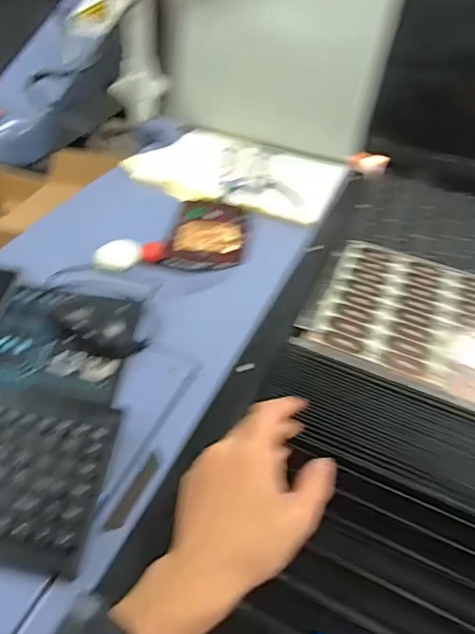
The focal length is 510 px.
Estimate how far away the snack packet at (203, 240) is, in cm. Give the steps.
Opposite edges: (164, 241), (247, 241)
Real size ≈ 12.3 cm
Size in pixels = 247 - 164 = 83 px
Depth = focal length × real size / size in pixels = 510 × 12.3 / 83 = 75.6 cm
